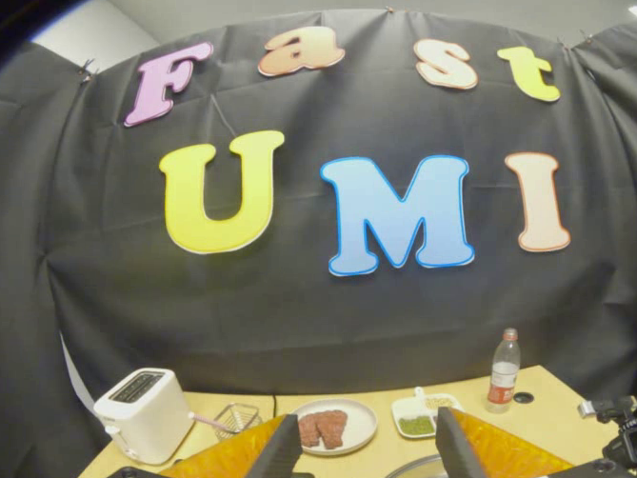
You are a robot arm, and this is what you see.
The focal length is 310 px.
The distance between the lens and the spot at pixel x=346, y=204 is 0.78 m.
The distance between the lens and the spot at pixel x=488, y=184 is 0.75 m.
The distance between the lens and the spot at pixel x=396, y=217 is 0.77 m.
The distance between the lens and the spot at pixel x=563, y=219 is 0.71 m.
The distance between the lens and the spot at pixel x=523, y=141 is 0.73 m.
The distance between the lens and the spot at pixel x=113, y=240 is 0.80 m.
